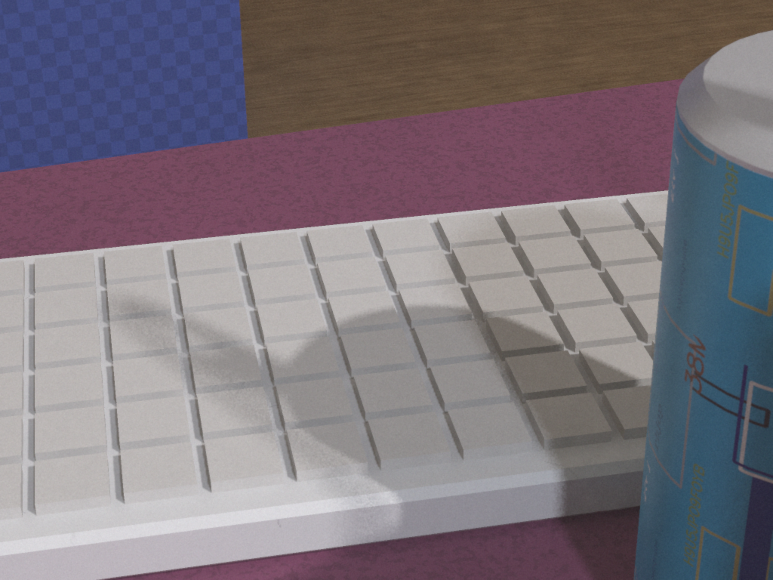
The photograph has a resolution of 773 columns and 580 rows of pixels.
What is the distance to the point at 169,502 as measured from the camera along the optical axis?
340 millimetres

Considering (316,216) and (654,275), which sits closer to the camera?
(654,275)

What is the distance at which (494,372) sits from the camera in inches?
14.84

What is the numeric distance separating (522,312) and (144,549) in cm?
12.2

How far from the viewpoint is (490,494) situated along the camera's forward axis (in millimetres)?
345

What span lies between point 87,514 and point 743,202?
16.3cm

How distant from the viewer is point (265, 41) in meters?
2.728

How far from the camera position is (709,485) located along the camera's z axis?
0.277 meters

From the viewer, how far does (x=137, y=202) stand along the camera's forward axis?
1.624 feet

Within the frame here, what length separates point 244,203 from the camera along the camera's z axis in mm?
493

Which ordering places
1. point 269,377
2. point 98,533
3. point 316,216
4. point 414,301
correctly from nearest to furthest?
point 98,533 < point 269,377 < point 414,301 < point 316,216

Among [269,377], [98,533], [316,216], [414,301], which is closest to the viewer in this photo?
[98,533]

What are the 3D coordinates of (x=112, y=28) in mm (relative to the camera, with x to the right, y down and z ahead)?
(-392, -373, 2215)

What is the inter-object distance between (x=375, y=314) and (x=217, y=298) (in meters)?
0.043

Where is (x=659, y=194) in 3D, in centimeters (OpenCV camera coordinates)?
(8.2, -2.9, 46.4)

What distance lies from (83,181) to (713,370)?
291 millimetres

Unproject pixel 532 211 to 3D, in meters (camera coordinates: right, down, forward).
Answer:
(0.042, -0.023, 0.450)

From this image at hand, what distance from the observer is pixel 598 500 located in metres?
0.352

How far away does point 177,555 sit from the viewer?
337 mm

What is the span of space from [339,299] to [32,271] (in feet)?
0.290

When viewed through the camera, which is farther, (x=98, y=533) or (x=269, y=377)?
(x=269, y=377)

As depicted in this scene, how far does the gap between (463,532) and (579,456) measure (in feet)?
0.103
